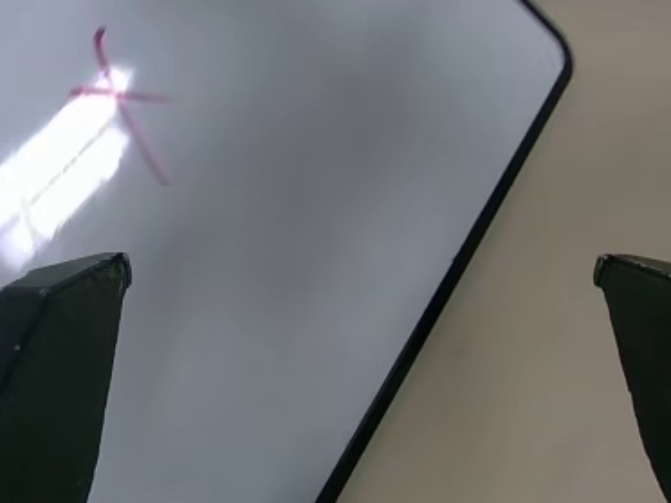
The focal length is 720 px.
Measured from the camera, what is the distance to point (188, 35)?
18.7 cm

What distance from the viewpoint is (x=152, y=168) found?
0.175 m

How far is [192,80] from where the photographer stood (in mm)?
185

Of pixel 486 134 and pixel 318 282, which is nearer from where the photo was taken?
pixel 318 282

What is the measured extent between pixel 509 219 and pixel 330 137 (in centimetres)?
6.6

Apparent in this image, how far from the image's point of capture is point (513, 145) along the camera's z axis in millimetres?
237

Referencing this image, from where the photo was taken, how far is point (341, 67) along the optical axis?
0.209 metres

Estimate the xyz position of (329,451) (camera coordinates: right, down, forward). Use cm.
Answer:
(-0.2, 5.0, 18.1)

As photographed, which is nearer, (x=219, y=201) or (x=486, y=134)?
(x=219, y=201)

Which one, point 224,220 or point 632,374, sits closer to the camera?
point 632,374

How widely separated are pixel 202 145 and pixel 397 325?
0.236ft

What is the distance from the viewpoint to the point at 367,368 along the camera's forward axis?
191 mm

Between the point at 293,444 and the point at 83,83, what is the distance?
0.336ft

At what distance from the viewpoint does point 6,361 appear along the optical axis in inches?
2.59

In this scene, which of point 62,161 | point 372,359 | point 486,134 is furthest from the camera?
point 486,134

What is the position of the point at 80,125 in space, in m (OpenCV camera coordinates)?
(-0.062, -0.031, 0.169)

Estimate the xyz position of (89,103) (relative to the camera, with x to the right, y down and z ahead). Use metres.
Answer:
(-0.060, -0.036, 0.171)

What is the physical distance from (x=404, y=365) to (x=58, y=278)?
12.8cm

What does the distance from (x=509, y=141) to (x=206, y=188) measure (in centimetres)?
10.8

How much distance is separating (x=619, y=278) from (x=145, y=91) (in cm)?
12.5

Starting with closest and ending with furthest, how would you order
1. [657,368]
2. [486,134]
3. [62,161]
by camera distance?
[657,368] → [62,161] → [486,134]

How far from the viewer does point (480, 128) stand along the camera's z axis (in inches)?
9.11

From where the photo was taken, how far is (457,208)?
0.219 m
